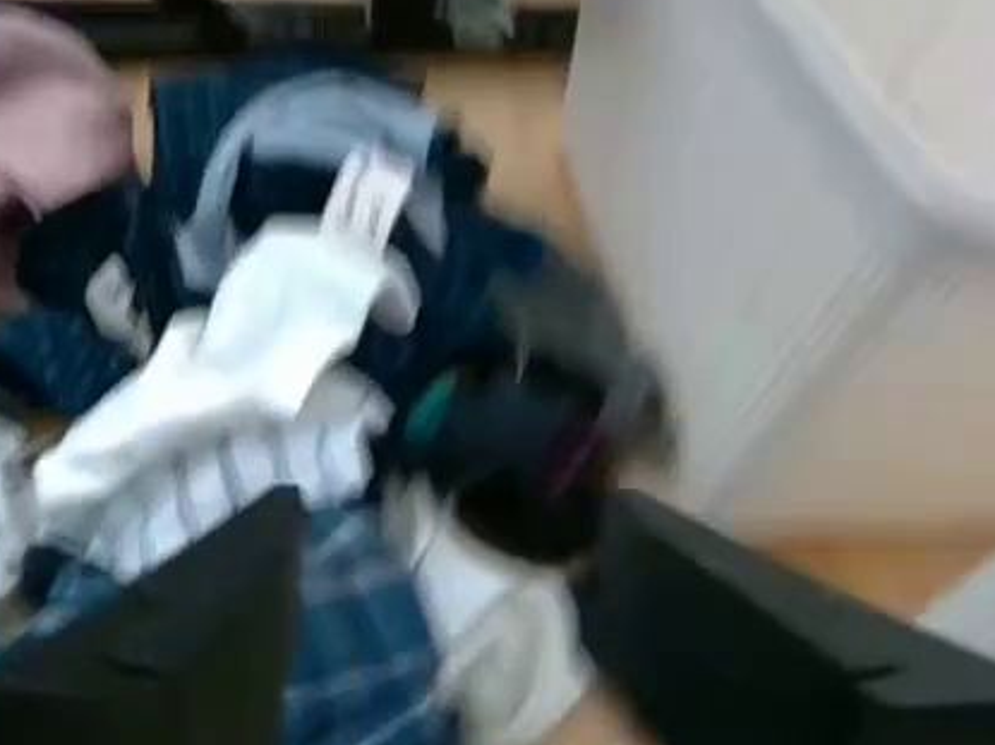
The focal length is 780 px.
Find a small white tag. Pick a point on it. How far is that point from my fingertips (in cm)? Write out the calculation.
Where the fingertips would meet: at (468, 529), depth ≈ 10.9 cm
Small white tag: at (375, 178), depth ≈ 39.0 cm
Forward = object depth - fingertip depth = 39.0 - 10.9 = 28.1 cm
Right of the fingertips ≈ -1.9 cm
Down from the fingertips ≈ -12.7 cm
Total distance = √(forward² + right² + down²) = √(28.1² + (-1.9)² + (-12.7)²) = 30.9 cm
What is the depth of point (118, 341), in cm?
37.1
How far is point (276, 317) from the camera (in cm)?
33.2
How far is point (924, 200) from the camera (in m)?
0.212
